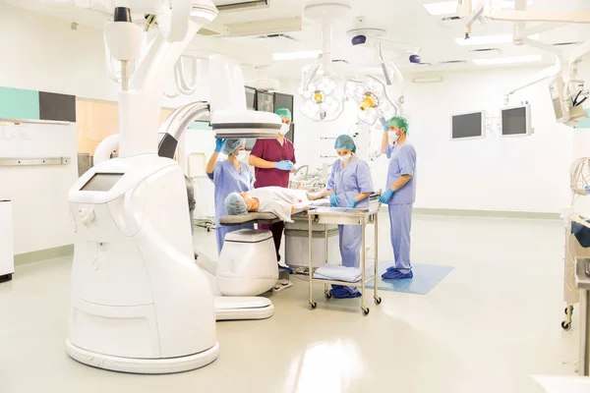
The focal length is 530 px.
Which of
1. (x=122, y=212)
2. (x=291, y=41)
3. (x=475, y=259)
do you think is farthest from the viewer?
(x=291, y=41)

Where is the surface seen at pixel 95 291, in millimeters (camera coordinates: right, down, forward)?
(-1143, 545, 3051)

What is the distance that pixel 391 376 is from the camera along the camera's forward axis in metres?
2.96

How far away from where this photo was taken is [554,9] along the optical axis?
5754 mm

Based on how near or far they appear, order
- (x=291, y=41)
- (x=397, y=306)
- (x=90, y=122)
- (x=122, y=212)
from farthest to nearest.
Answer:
(x=90, y=122) → (x=291, y=41) → (x=397, y=306) → (x=122, y=212)

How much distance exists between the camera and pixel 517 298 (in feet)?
15.0

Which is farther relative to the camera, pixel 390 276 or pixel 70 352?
pixel 390 276

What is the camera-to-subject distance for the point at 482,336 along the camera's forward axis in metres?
3.63

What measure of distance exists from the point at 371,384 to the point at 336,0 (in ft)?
12.2

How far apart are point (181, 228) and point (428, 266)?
3529 millimetres

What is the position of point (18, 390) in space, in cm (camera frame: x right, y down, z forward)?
(-146, 102, 279)

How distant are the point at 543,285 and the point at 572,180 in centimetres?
189

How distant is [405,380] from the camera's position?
290 centimetres

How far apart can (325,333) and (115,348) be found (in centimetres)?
140

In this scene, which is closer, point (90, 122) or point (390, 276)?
point (390, 276)

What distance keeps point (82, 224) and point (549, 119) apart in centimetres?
893

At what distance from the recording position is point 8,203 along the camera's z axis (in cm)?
522

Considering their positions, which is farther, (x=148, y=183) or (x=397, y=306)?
(x=397, y=306)

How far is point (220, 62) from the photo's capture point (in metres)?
3.48

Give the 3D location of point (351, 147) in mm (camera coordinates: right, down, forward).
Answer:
(505, -435, 4750)

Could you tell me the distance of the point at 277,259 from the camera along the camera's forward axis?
5.12 metres

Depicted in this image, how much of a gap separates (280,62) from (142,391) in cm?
734

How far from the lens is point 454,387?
9.28 feet
